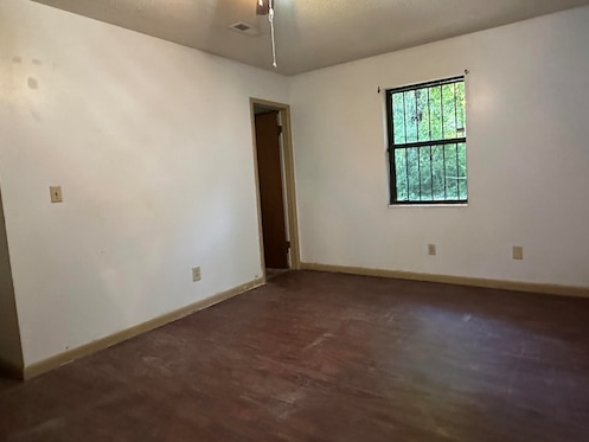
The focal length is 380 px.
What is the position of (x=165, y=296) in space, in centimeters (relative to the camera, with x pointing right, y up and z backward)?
(-111, -65, -340)

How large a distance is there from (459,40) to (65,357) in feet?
13.7

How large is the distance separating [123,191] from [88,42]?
44.1 inches

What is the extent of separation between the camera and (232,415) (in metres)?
1.98

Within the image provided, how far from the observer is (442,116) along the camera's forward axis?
375 centimetres

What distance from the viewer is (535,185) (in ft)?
10.7

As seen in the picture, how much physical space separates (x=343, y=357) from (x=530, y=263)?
2113 mm

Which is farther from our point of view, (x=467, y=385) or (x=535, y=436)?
(x=467, y=385)

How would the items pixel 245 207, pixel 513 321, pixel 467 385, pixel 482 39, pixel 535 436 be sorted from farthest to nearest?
pixel 245 207 → pixel 482 39 → pixel 513 321 → pixel 467 385 → pixel 535 436

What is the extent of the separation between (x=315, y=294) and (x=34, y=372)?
2.30 meters

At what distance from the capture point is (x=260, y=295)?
13.0 ft

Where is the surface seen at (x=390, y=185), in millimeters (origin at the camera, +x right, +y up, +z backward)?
(1082, 402, -4176)

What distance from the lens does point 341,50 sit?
12.3 feet

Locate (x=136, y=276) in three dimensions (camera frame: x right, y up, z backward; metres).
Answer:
(-1.27, -0.45, -3.19)

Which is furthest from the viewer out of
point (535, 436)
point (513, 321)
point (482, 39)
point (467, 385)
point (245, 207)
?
point (245, 207)

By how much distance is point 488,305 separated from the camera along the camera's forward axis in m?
3.18

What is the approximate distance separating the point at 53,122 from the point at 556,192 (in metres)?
3.97

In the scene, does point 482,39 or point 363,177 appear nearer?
point 482,39

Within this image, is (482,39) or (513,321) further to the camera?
(482,39)

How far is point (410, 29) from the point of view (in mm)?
3227

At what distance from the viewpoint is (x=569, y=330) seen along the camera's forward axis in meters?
2.58

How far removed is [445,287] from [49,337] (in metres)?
3.33

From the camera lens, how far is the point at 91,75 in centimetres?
287
